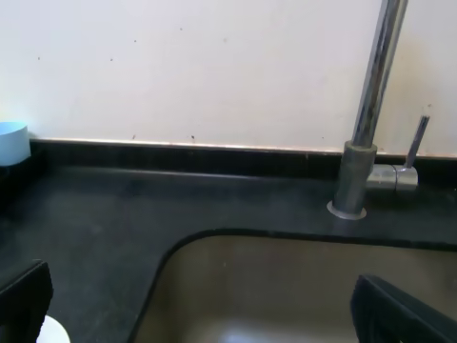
The forward offset of the faucet at (362, 175) from the gripper's fingertips along the gripper's pointing direction is 0.261 metres.
The sideways correction needed to align the end effector with the faucet at (362, 175) is 0.190 metres to the right.
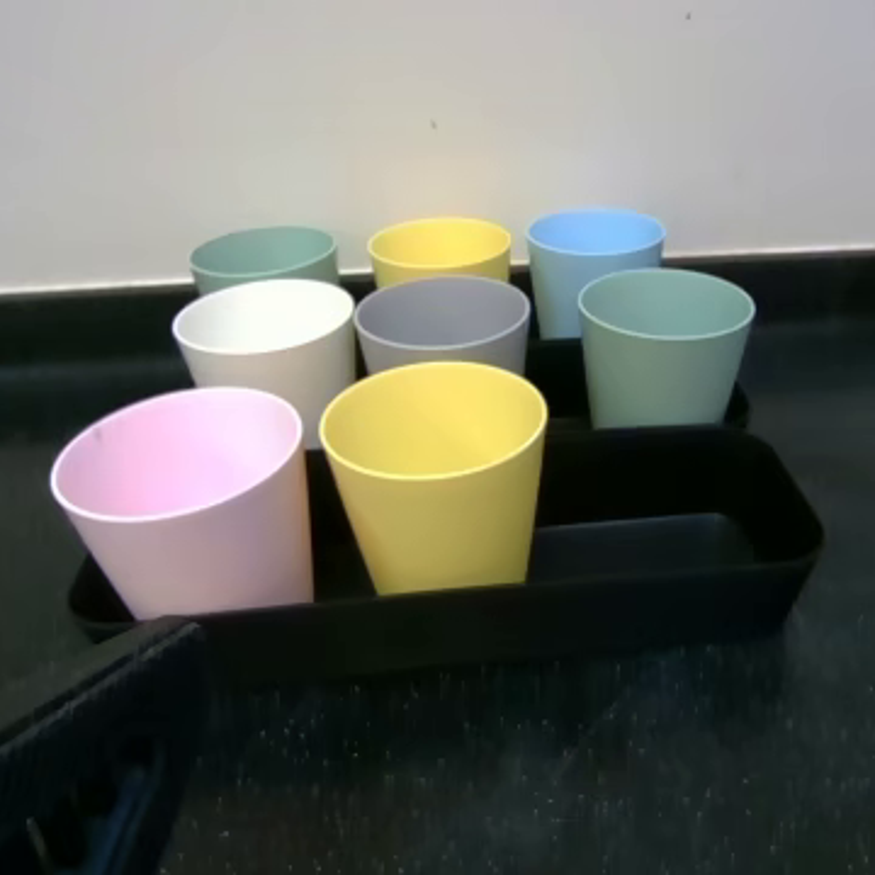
The forward offset of the yellow cup at (431, 426) from the gripper's fingertips along the gripper's pointing direction is 0.192 metres.
The sideways correction needed to align the end effector with the yellow cup at (431, 426) is 0.054 metres to the left.
